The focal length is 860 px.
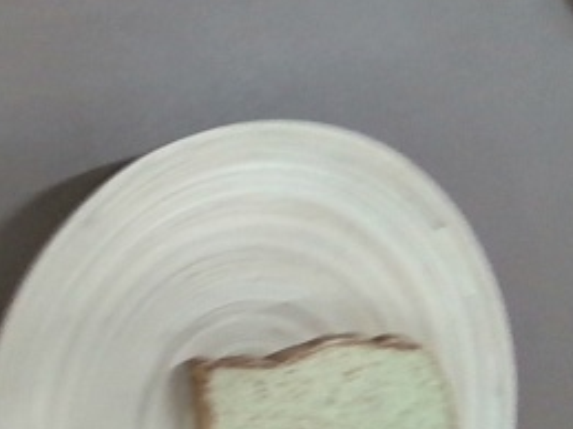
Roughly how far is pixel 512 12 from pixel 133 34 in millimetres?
245

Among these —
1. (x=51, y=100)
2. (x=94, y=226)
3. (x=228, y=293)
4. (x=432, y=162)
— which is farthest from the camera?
(x=432, y=162)

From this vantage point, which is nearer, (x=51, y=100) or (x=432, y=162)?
(x=51, y=100)

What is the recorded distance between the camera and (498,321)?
0.49 m

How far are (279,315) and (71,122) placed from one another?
0.14m

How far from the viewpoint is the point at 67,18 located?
40.4 centimetres

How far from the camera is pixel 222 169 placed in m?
0.40

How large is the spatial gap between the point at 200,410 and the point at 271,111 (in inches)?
6.34

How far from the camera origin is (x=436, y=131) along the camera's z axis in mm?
524

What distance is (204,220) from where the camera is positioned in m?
0.41

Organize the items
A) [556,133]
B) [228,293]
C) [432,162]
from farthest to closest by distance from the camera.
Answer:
[556,133]
[432,162]
[228,293]

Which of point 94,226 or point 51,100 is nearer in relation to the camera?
point 94,226

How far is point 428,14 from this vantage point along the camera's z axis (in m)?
0.52

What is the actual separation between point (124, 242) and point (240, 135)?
0.07 m

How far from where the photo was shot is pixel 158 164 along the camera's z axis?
378 millimetres

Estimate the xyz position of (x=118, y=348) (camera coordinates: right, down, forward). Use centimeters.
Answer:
(-7.7, 6.1, 38.6)

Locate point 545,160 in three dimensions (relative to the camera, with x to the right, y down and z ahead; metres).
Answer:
(0.156, -0.031, 0.569)

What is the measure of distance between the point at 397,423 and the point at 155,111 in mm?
203

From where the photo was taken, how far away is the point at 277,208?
42.9 cm

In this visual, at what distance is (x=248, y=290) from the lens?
16.98 inches

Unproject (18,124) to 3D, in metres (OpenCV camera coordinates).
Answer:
(-0.123, -0.042, 0.389)

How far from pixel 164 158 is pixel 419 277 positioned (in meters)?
0.16

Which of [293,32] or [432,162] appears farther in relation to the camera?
[432,162]
